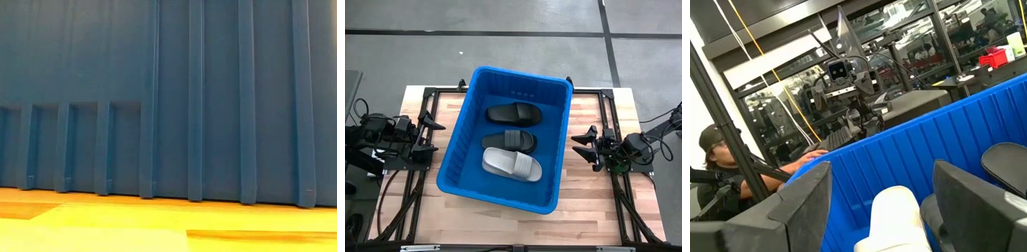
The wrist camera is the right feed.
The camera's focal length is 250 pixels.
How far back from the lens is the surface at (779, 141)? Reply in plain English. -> The distance from the camera to the surface at (779, 141) is 3.9 m.
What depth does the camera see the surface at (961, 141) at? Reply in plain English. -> Along the camera's viewing axis, the surface at (961, 141) is 0.5 m out.
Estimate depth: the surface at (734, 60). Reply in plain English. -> Seen from the camera, the surface at (734, 60) lies at a depth of 3.6 m.
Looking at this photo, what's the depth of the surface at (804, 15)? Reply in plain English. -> The distance between the lens and the surface at (804, 15) is 3.6 m.
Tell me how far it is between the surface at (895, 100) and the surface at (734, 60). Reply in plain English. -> Measured in 3D, the distance from the surface at (895, 100) to the surface at (734, 60) is 3.1 m.
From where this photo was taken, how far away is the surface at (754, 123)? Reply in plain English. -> The surface at (754, 123) sits 3.8 m from the camera.
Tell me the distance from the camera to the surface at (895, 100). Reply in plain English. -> The estimated depth of the surface at (895, 100) from the camera is 1.4 m.
